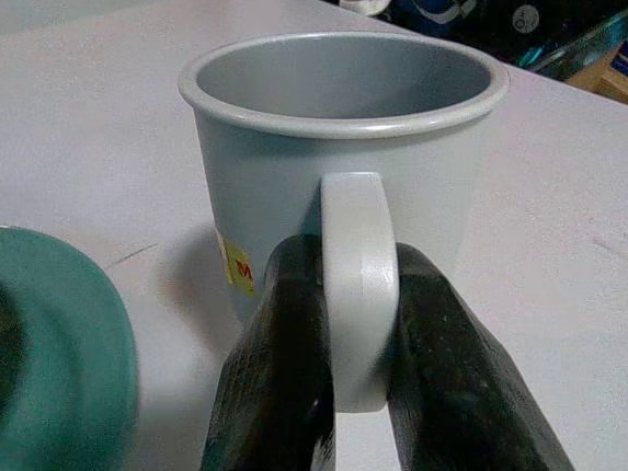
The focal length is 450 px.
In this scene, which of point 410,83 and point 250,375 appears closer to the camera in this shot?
point 250,375

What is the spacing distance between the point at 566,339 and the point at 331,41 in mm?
172

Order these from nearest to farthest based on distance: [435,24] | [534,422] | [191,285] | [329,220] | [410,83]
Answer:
[534,422]
[329,220]
[410,83]
[191,285]
[435,24]

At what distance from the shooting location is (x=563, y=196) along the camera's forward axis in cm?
28.7

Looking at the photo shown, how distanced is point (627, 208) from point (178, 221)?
0.915ft

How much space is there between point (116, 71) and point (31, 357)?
1.029 feet

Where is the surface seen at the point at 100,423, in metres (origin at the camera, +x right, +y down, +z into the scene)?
(-0.078, 0.069, 0.165)

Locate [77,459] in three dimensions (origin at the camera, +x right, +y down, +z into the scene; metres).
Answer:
(-0.084, 0.079, 0.160)

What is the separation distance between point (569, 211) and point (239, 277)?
233 mm

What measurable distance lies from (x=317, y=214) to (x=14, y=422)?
15.6 centimetres

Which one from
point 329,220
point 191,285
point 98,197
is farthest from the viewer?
point 98,197

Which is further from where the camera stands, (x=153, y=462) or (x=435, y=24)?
(x=435, y=24)

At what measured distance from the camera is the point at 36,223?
262mm

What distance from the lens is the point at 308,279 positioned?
0.244 ft

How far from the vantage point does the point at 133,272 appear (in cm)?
23.5

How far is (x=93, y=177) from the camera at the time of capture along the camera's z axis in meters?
0.295

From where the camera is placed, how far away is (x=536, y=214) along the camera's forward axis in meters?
0.275

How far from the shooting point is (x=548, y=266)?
24.4 centimetres

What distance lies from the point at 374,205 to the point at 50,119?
359 millimetres

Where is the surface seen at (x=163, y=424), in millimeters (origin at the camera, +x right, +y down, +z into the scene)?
(-60, 75, 179)

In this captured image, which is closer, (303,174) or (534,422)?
(534,422)

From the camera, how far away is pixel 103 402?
168 mm

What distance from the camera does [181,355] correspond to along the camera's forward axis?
0.659 feet
